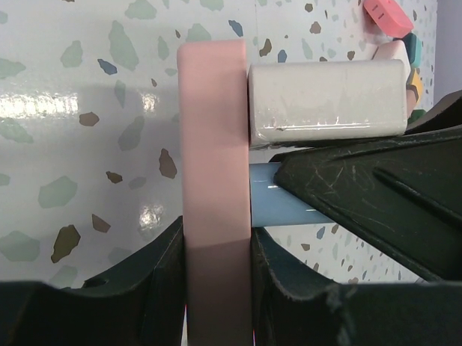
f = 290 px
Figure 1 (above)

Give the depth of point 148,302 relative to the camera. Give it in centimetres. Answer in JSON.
{"value_cm": 7.2}
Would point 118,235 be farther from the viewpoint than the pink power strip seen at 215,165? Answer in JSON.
{"value": true}
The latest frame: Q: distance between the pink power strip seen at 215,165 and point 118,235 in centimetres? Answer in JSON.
{"value_cm": 9.8}
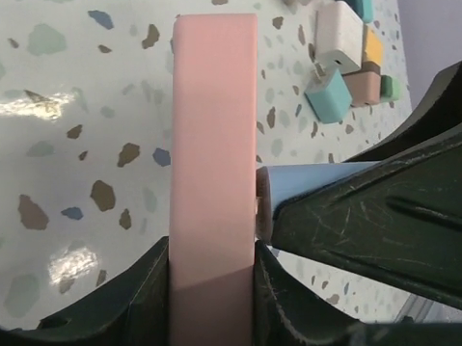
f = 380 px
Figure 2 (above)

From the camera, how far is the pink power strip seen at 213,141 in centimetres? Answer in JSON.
{"value_cm": 11.4}
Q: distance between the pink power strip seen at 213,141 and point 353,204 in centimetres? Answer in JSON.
{"value_cm": 4.6}
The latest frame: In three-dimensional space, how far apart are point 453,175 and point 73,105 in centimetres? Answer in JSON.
{"value_cm": 18.8}
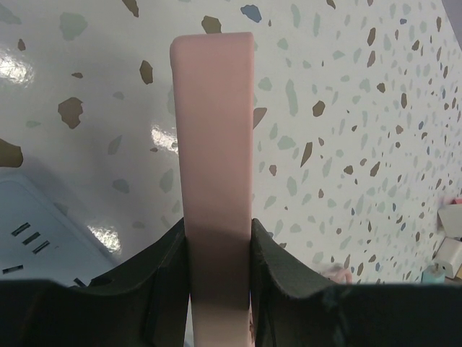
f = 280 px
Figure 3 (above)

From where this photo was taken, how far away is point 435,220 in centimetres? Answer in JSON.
{"value_cm": 51.8}
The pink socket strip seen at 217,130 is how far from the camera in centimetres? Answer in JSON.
{"value_cm": 9.7}
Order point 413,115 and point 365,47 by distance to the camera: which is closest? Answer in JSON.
{"value": "point 365,47"}
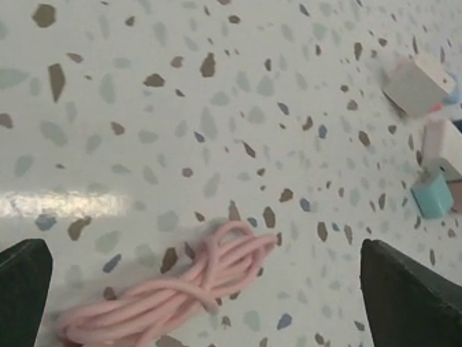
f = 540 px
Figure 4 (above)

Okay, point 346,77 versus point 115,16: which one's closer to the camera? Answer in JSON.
{"value": "point 115,16"}
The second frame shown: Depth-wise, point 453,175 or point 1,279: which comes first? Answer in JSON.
{"value": "point 453,175"}
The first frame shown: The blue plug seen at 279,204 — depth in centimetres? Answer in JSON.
{"value_cm": 11.6}
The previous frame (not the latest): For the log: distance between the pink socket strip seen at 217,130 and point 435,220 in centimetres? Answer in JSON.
{"value_cm": 57.4}
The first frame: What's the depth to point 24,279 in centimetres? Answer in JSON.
{"value_cm": 14.6}
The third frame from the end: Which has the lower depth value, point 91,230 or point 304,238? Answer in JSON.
{"value": "point 304,238"}
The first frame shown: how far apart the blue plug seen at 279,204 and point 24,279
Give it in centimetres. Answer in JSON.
{"value_cm": 13.3}
